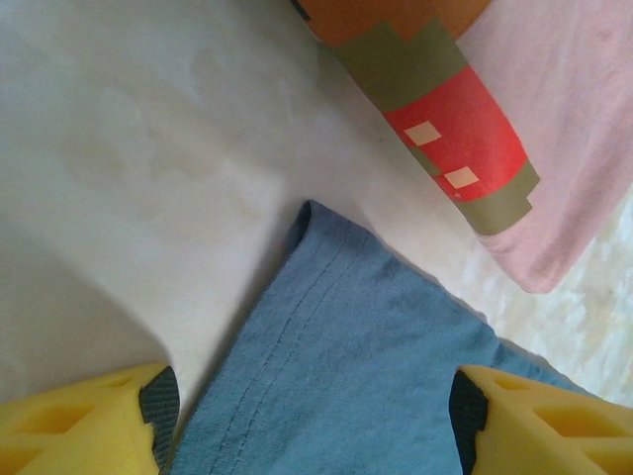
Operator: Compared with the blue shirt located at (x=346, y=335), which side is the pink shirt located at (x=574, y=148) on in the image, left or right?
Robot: right
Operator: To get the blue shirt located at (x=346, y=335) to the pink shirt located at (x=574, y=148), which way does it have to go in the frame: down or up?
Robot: up
